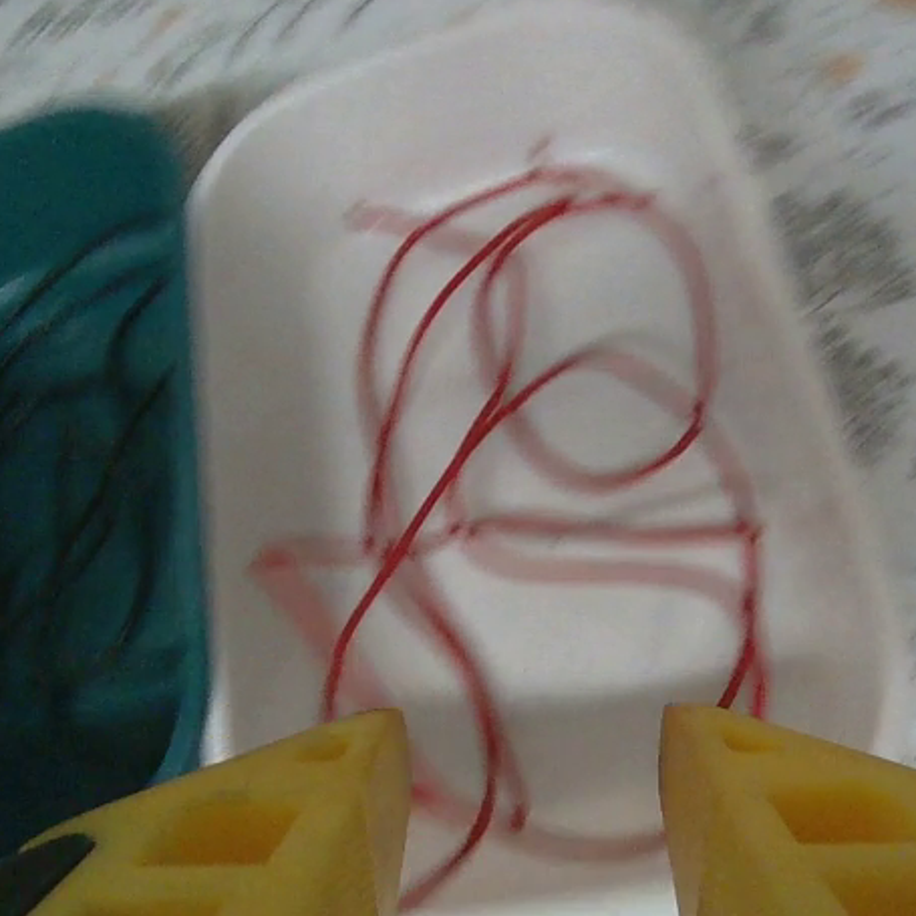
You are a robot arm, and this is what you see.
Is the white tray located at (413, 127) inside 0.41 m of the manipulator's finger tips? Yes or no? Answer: yes
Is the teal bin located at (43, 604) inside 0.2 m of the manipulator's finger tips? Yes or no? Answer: no
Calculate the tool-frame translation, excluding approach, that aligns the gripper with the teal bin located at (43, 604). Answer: 0.174 m to the left and 0.098 m down
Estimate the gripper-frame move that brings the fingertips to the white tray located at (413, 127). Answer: 0.037 m to the left, 0.058 m up and 0.217 m forward
